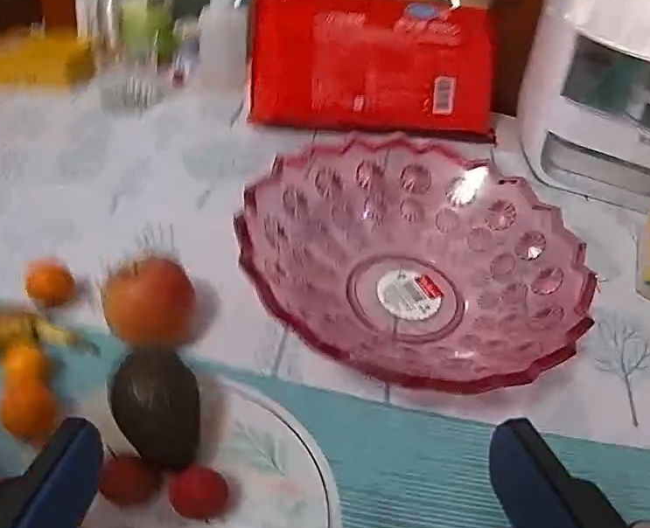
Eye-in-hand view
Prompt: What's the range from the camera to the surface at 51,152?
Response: Roughly 53.8 centimeters.

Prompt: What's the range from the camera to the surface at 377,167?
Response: Roughly 47.7 centimeters.

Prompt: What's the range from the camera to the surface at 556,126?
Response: Roughly 52.5 centimeters.

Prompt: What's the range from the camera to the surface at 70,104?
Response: Roughly 61.9 centimeters.

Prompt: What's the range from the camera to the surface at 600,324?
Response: Roughly 43.8 centimeters.

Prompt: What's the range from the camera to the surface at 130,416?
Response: Roughly 29.2 centimeters.

